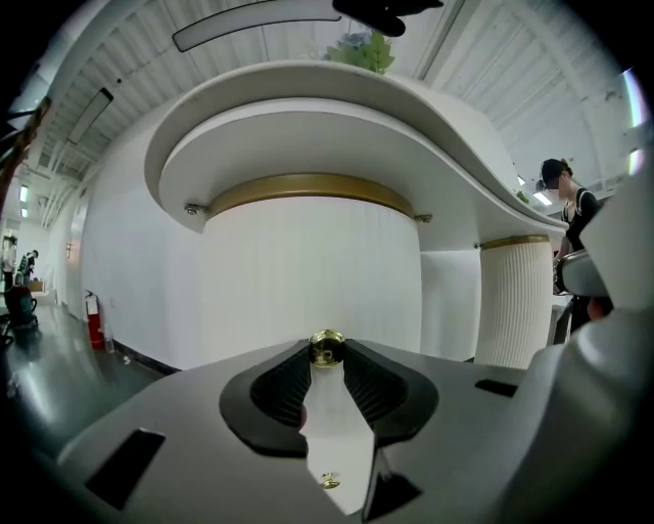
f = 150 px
If you measured from the camera, how much farther would the surface at 445,271 be than the surface at 276,323?
57.4cm

Quick one: depth of the surface at 429,153?
9.9cm

Quick one: depth of the surface at 252,289?
11.4cm

Guess how far the surface at 389,158 is from the lens.
10.8cm

